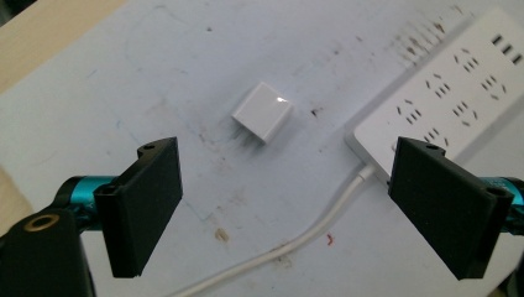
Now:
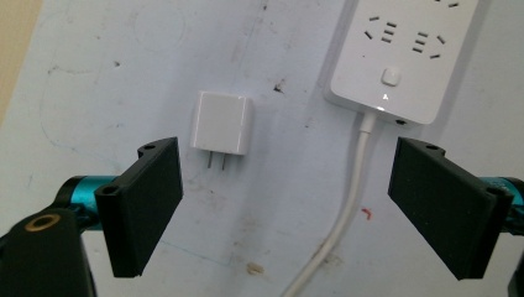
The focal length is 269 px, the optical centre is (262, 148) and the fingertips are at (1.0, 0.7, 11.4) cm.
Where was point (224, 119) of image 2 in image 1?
[267, 110]
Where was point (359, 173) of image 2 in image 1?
[340, 205]
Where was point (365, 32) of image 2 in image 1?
[397, 107]
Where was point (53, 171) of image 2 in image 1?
[114, 77]
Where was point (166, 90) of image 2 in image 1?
[234, 68]
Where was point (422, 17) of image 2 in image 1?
[441, 119]
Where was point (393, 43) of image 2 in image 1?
[413, 126]
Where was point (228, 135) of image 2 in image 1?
[263, 122]
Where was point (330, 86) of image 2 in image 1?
[354, 130]
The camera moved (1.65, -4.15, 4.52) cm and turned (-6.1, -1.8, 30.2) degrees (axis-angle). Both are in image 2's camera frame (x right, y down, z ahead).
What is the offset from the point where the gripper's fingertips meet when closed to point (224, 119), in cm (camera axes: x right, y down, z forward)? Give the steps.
Match in image 1: (267, 110)
Lens distortion: small
Without the rotation = (267, 110) rotated by (6.1, 1.8, -30.2) degrees = (248, 82)
Parallax in y = 82 - 119 = -37 px
Pixels from centre = 82 - 148 = -66 px
Depth = (focal length * move down - pixels from centre * move ahead) / parallax = (269 * (-4.15) - (-66) * 4.52) / (-37) = (-1116.35 - (-298.32)) / (-37) = -818.03 / (-37) = 22.1 cm
Right of the camera = (x - centre x) * depth / focal length = (224 - 262) * 22.1 / 269 = -3.1 cm
Down from the camera = (y - centre y) * depth / focal length = (119 - 148) * 22.1 / 269 = -2.4 cm
From the fingertips = (right, down, depth) - fingertips = (-3.1, -2.4, 22.1) - (1.0, 0.7, 11.4) = (-4.1, -3.1, 10.7) cm
Is that point where the fingertips would close? no
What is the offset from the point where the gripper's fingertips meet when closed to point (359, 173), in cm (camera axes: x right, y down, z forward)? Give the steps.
Match in image 1: (340, 205)
Lens distortion: small
Without the rotation = (340, 205) rotated by (6.1, 1.8, -30.2) degrees = (359, 128)
Parallax in y = 128 - 173 = -45 px
Pixels from centre = 128 - 148 = -20 px
Depth = (focal length * move down - pixels from centre * move ahead) / parallax = (269 * (-4.15) - (-20) * 4.52) / (-45) = (-1116.35 - (-90.4)) / (-45) = -1025.95 / (-45) = 22.8 cm
Right of the camera = (x - centre x) * depth / focal length = (359 - 262) * 22.8 / 269 = 8.2 cm
Down from the camera = (y - centre y) * depth / focal length = (173 - 148) * 22.8 / 269 = 2.1 cm
From the fingertips = (right, down, depth) - fingertips = (8.2, 2.1, 22.8) - (1.0, 0.7, 11.4) = (7.2, 1.4, 11.4) cm
Is that point where the fingertips would close? no
